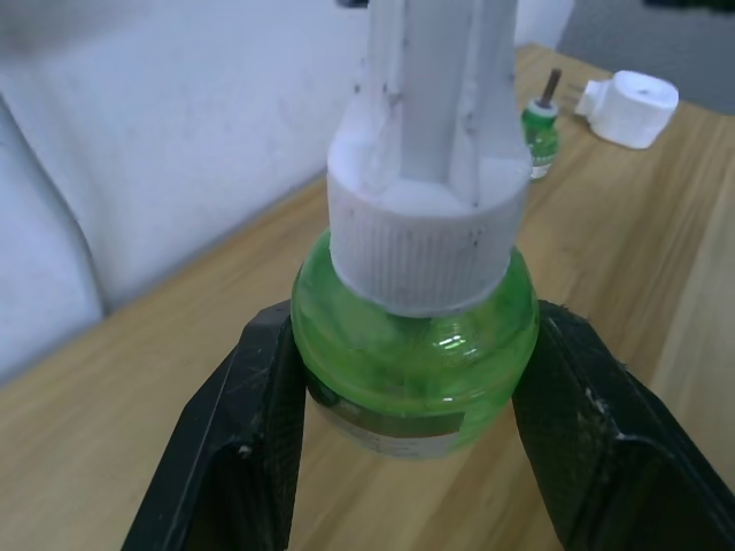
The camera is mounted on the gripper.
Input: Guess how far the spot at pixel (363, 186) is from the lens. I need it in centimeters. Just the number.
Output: 5.4
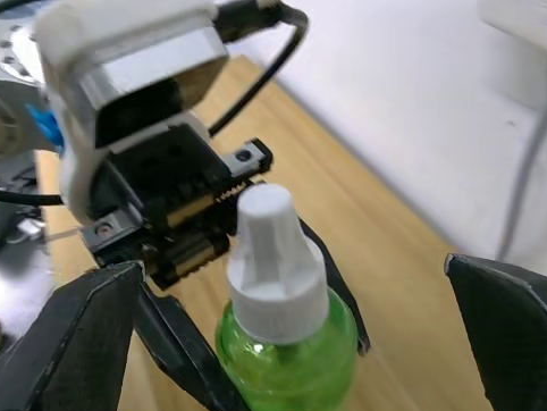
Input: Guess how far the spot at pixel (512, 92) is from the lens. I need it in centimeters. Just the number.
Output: 24.8
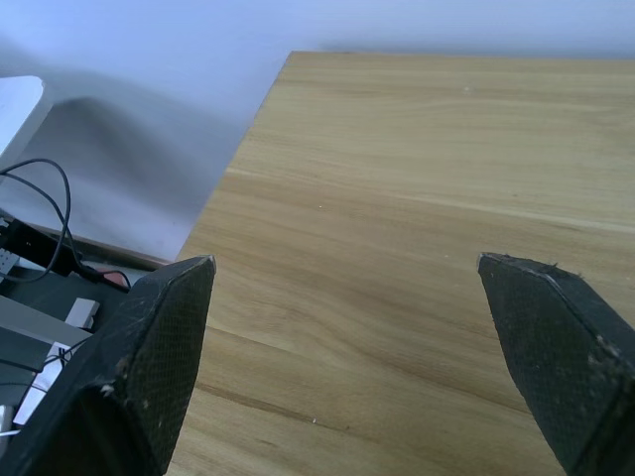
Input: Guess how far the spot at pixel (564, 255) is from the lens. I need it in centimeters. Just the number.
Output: 17.0
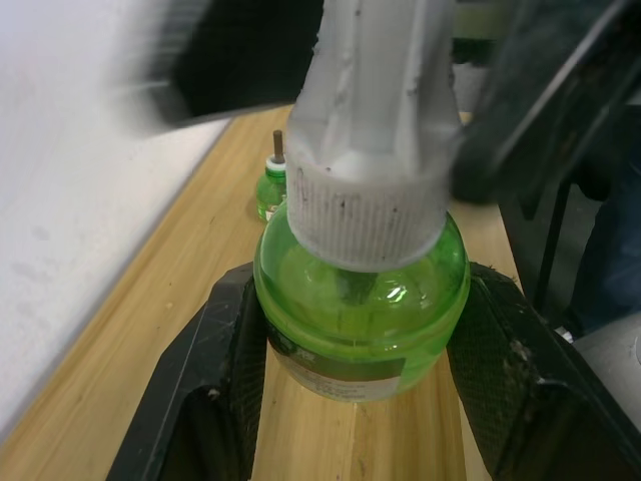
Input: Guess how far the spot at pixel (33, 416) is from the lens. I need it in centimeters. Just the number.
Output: 22.5
